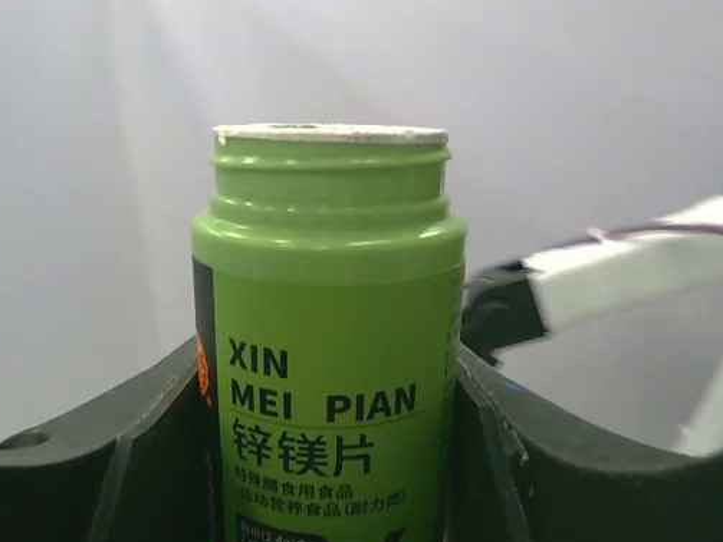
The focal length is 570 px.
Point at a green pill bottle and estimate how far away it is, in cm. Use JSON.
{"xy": [327, 240], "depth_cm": 8.1}
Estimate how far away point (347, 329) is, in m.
0.083
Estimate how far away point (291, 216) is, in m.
0.082
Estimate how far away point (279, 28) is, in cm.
72.0
